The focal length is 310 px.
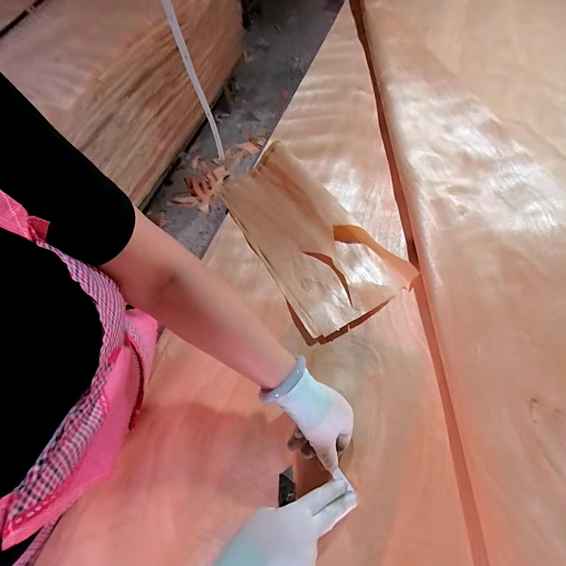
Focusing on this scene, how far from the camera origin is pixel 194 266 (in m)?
0.37

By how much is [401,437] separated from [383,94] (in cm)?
73.5

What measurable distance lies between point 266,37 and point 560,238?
8.255 feet

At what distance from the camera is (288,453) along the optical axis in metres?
0.45

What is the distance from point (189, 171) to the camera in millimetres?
1871

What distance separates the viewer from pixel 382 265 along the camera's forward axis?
567mm

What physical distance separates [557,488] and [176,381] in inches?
20.69

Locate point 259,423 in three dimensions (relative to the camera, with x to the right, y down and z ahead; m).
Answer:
(-0.035, 0.210, 0.470)

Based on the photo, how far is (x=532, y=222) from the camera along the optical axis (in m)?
0.59

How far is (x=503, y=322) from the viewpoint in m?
0.49

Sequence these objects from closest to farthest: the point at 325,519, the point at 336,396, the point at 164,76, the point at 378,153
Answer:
the point at 325,519
the point at 336,396
the point at 378,153
the point at 164,76

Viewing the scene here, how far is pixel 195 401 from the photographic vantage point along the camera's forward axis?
481 millimetres

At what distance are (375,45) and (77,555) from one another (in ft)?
4.02

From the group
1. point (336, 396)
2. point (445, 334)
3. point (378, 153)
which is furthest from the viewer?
point (378, 153)

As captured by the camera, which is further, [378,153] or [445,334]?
[378,153]

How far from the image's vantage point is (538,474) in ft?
1.26

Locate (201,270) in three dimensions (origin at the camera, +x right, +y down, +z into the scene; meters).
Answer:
(-0.099, -0.015, 0.379)

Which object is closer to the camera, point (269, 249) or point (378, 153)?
point (269, 249)

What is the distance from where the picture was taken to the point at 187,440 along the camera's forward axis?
45.7cm

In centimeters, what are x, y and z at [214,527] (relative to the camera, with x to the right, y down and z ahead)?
(-8.9, 31.5, 40.5)

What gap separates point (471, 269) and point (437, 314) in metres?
0.12

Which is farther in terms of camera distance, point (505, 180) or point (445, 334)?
point (505, 180)

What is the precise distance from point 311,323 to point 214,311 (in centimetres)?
19.4
